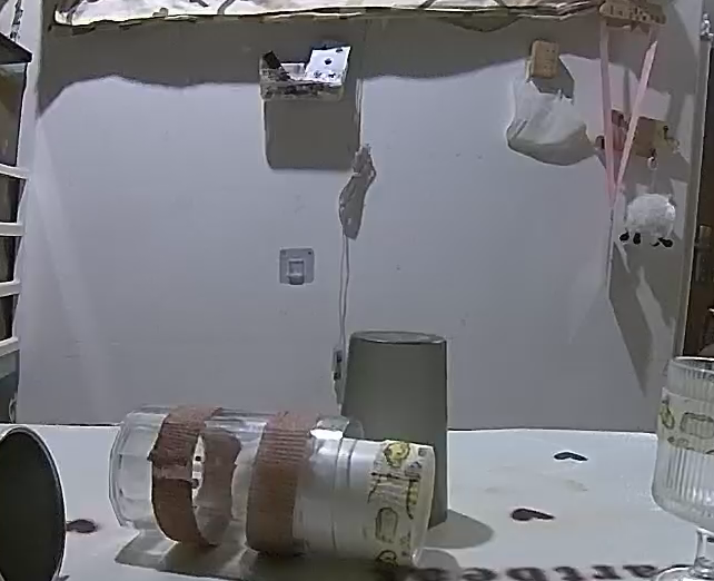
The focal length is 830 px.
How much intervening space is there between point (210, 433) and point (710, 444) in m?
0.256

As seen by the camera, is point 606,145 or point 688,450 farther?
point 606,145

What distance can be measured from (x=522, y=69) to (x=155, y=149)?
2.012 feet

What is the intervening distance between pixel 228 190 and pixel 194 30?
0.283 meters

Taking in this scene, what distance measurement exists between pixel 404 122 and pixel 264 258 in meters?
0.315

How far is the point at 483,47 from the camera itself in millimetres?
1358

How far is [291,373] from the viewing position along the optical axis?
137.9 cm

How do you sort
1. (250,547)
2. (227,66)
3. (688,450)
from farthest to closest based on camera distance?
(227,66)
(250,547)
(688,450)

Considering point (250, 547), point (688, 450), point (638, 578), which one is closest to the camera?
point (688, 450)

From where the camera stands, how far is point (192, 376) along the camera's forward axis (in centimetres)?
137.1

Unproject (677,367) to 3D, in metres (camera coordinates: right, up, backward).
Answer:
(0.155, -0.034, -0.382)

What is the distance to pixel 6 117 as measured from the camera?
1.246m

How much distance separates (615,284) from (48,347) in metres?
0.970

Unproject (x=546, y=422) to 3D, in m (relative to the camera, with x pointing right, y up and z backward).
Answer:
(0.327, -0.226, -1.402)

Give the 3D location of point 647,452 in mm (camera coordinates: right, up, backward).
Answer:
(261, -142, -707)

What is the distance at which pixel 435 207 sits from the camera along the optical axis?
1375mm

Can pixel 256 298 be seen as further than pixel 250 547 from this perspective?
Yes

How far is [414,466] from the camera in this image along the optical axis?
0.417 metres

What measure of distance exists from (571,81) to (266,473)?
111.9 centimetres

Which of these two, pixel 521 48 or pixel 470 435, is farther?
pixel 521 48

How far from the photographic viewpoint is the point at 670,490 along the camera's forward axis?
0.382m

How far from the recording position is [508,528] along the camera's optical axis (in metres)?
0.497

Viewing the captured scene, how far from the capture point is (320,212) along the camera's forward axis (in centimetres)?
136.8
